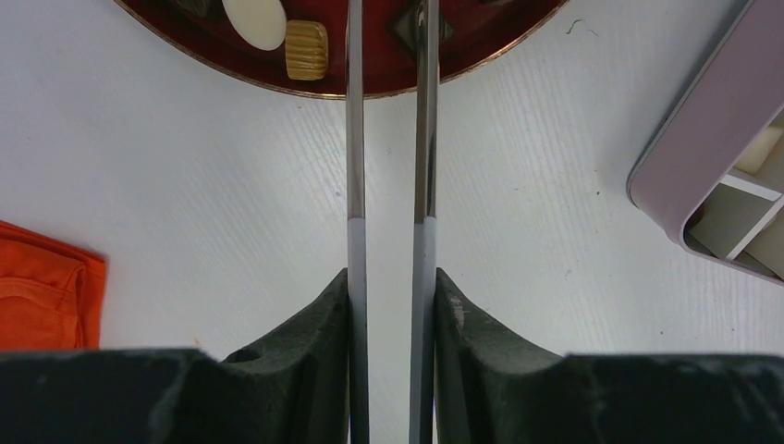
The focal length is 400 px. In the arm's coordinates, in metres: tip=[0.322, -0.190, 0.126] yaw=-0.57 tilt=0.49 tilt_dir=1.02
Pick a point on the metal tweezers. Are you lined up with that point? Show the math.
Metal tweezers: pixel (420, 402)
Going straight down, the gripper lands at: (395, 184)
Offset right in the image ≈ 0.007 m
Offset up in the image ≈ -0.015 m
Image right, in the arm's axes = (cos(yaw), sin(yaw)) = (cos(-0.57), sin(-0.57)) = (0.842, -0.540)
Image up, in the arm's axes = (-sin(yaw), cos(yaw)) = (0.540, 0.842)
Move = offset right × image right + offset up × image up = 0.007 × (0.842, -0.540) + (-0.015) × (0.540, 0.842) = (-0.002, -0.016) m
New position = tip + move = (0.322, -0.190) + (-0.002, -0.016) = (0.320, -0.206) m
Length of the move = √((-0.002)² + (-0.016)²) = 0.016 m
Lined up (within 0.02 m)? 0.016 < 0.02, so yes
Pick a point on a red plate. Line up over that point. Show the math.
Red plate: pixel (491, 27)
Going straight down, the gripper lands at: (395, 184)
Offset right in the image ≈ 0.051 m
Offset up in the image ≈ 0.090 m
Image right, in the arm's axes = (cos(yaw), sin(yaw)) = (cos(-0.57), sin(-0.57)) = (0.842, -0.540)
Image up, in the arm's axes = (-sin(yaw), cos(yaw)) = (0.540, 0.842)
Move = offset right × image right + offset up × image up = 0.051 × (0.842, -0.540) + 0.090 × (0.540, 0.842) = (0.092, 0.048) m
New position = tip + move = (0.322, -0.190) + (0.092, 0.048) = (0.414, -0.142) m
Length of the move = √(0.092² + 0.048²) = 0.104 m
Lined up already (within 0.02 m)? 0.104 ≥ 0.02, so no
